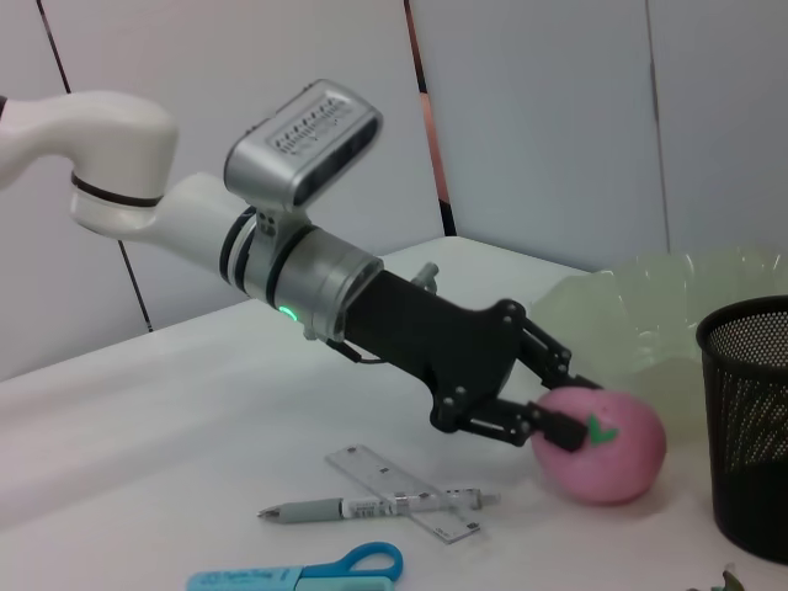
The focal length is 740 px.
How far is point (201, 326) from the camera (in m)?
0.864
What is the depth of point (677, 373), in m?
0.433
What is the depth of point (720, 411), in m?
0.349
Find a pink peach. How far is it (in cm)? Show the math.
Position in the image: (612, 452)
Endpoints: (582, 502), (611, 391)
Size in the image = √((611 − 582)² + (502 − 391)²) = 115 px
Actual size ≈ 6.4 cm
Distance = focal length × actual size / size in the image = 740 × 6.4 / 115 = 41.2 cm
